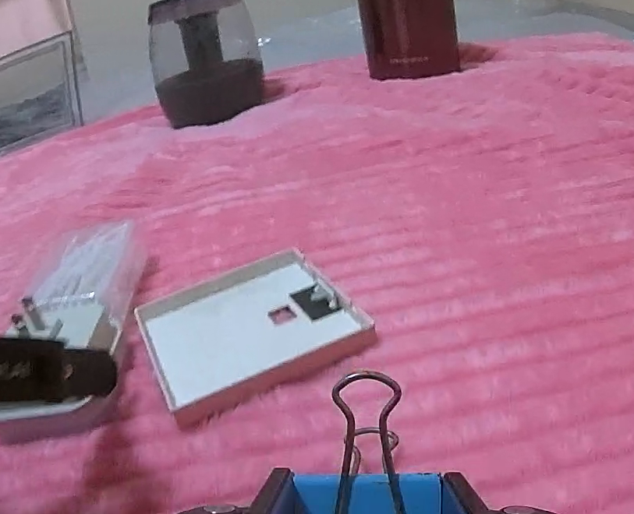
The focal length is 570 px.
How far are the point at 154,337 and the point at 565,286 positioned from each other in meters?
0.190

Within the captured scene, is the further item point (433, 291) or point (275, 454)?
point (433, 291)

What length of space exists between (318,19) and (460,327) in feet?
4.056

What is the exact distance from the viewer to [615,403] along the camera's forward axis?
0.600 ft

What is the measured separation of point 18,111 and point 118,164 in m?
0.431

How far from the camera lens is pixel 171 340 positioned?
0.259 m

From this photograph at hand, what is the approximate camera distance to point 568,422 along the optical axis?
0.180 metres

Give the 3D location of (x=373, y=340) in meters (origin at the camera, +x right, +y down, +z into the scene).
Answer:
(0.023, 0.034, 0.236)

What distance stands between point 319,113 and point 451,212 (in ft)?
0.799

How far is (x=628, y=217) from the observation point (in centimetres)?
29.4

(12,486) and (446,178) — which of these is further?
(446,178)

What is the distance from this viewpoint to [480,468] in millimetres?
172

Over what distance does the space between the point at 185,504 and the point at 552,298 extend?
173 mm

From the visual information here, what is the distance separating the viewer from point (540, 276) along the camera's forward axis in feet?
0.847

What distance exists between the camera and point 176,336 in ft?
0.854

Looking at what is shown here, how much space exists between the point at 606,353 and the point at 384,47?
518 millimetres

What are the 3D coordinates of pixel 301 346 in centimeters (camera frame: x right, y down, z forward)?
(-0.7, 3.7, 24.0)

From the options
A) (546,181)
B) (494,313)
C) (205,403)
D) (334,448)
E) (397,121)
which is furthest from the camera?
(397,121)

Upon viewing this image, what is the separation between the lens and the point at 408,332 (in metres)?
0.240

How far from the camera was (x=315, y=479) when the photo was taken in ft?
0.422

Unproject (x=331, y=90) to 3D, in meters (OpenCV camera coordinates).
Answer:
(0.014, -0.181, 0.620)

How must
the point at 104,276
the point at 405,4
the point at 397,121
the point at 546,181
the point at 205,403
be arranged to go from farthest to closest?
1. the point at 405,4
2. the point at 397,121
3. the point at 546,181
4. the point at 104,276
5. the point at 205,403

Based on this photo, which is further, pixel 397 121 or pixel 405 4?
pixel 405 4
